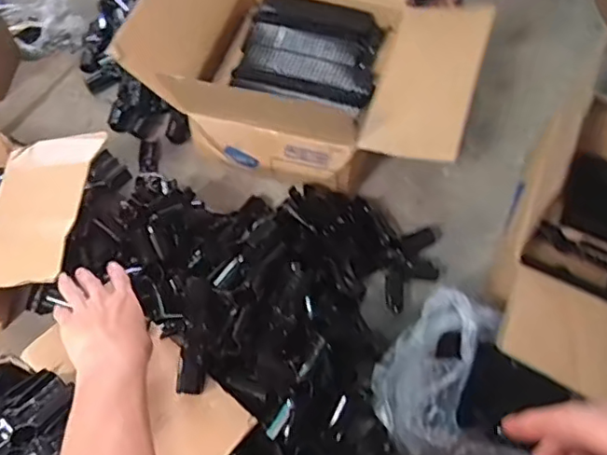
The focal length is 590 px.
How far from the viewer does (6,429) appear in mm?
592

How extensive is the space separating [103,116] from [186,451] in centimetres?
63.5

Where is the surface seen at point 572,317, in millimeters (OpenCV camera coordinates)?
(305, 104, 711)

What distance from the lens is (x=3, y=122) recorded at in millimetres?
1047

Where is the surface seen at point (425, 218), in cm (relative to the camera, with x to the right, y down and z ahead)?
(18.6, -1.4, 94.8)

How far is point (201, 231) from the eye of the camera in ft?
2.80

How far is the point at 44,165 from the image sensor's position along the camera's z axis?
0.80 metres

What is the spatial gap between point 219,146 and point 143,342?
0.44 metres

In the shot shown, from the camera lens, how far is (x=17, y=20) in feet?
3.66

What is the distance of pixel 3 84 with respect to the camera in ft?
3.40

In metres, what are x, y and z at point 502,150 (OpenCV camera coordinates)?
(0.324, -0.128, 1.014)

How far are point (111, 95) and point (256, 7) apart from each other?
304mm

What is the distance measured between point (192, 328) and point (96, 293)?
0.12 meters

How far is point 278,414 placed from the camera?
0.67 m

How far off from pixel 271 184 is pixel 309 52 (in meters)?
0.23

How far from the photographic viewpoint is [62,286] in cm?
62.9

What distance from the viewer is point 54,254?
727mm

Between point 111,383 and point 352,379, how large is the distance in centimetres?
37.6
